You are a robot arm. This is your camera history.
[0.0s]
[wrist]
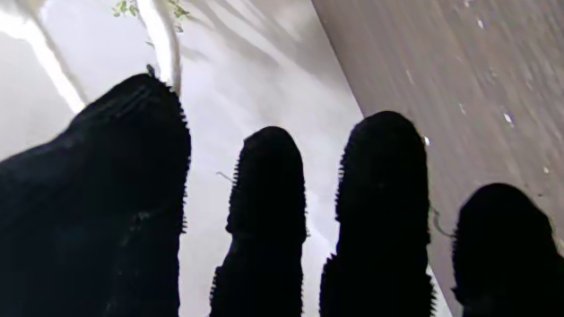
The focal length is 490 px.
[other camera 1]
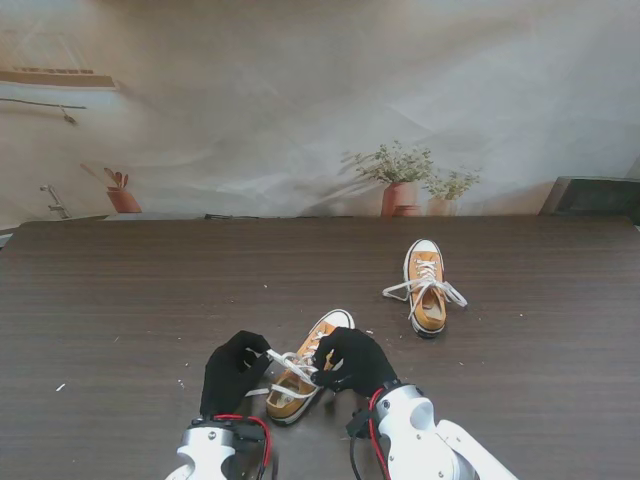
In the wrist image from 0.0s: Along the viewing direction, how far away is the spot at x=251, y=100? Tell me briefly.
Around 528 mm.
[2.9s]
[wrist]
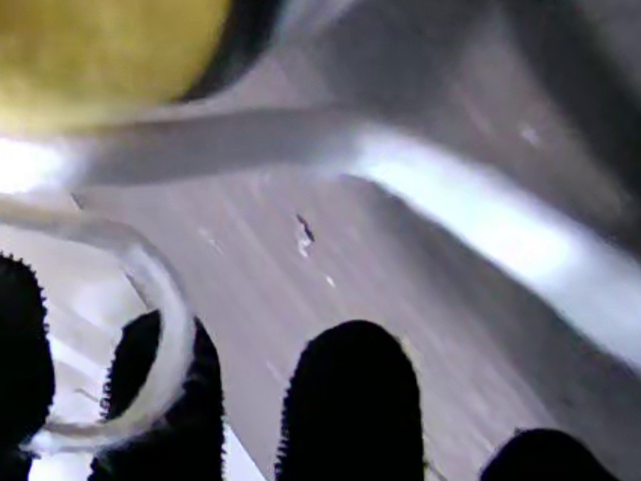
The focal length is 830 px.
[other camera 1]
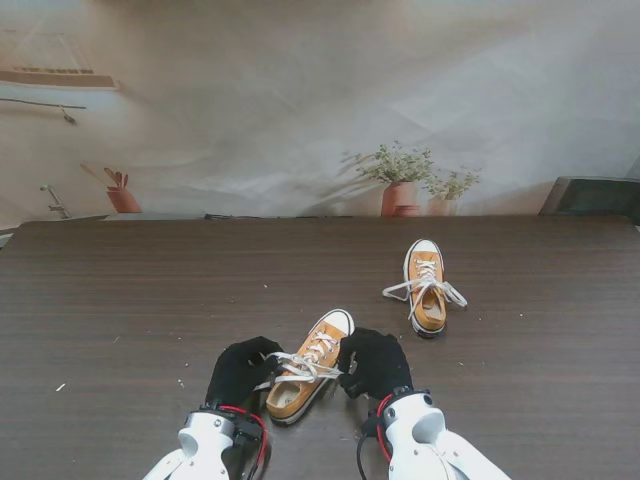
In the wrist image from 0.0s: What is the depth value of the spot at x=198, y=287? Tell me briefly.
It's 536 mm away.
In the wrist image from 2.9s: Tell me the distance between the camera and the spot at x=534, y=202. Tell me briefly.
About 92 mm from the camera.
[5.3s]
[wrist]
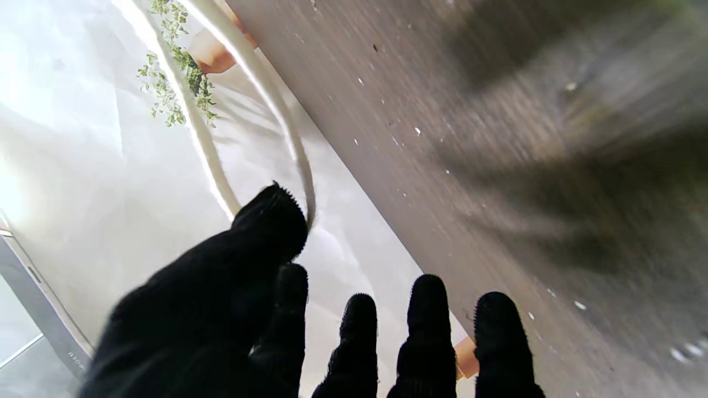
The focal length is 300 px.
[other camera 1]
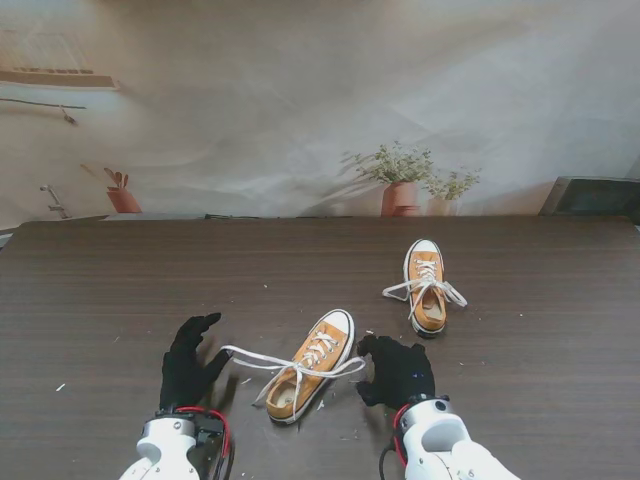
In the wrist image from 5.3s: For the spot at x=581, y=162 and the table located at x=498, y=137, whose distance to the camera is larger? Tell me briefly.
The table located at x=498, y=137.
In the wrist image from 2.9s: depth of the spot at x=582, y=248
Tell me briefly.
Somewhere near 89 mm.
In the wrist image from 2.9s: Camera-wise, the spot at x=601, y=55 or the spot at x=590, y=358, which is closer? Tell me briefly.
It's the spot at x=601, y=55.
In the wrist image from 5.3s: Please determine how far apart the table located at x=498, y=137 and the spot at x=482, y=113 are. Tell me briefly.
Roughly 8 mm in a straight line.
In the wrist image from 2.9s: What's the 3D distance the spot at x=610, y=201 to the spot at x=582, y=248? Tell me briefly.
Around 8 mm, point to point.
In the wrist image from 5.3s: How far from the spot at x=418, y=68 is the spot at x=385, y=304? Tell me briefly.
Looks like 476 mm.
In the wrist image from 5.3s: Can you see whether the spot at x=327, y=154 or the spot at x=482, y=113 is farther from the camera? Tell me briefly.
Looks like the spot at x=327, y=154.
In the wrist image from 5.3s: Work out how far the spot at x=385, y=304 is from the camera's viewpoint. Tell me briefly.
I'd estimate 528 mm.
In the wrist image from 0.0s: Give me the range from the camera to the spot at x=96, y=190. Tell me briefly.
The camera is 69 mm from the spot at x=96, y=190.
